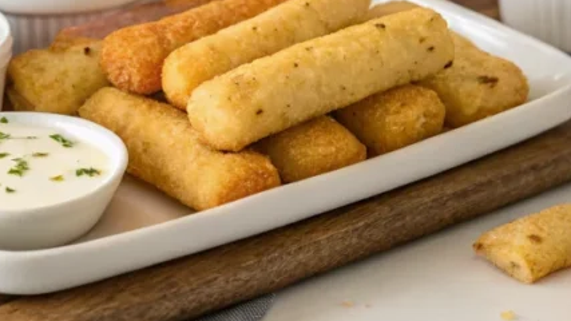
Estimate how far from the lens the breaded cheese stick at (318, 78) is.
0.907 m
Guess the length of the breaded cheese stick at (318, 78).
0.108 m
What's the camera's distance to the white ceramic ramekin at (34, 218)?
0.837 m
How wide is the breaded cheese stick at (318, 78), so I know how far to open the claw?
0.029 m
